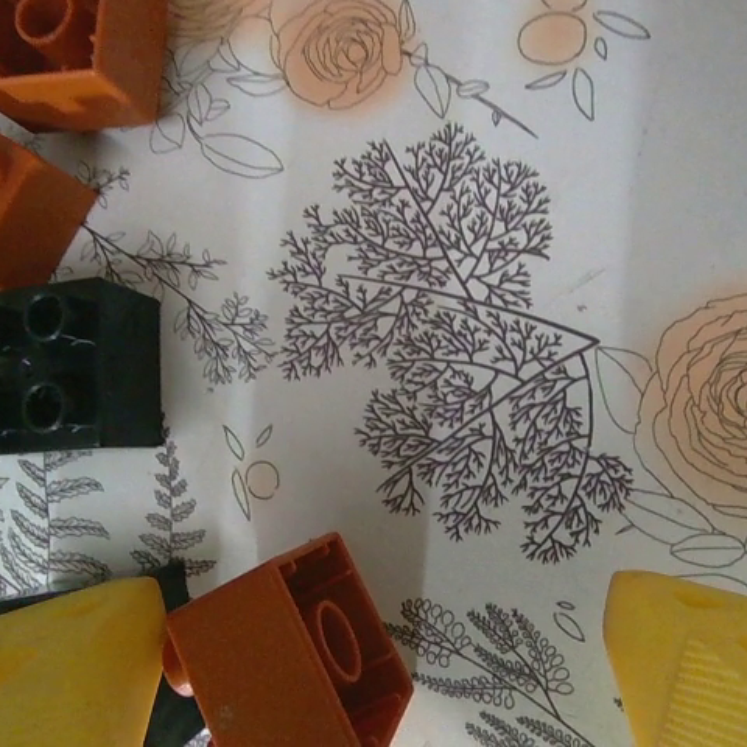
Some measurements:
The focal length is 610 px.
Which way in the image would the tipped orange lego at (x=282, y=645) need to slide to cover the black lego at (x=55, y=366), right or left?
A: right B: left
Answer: B
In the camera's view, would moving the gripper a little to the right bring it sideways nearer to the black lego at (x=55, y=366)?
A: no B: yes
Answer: A
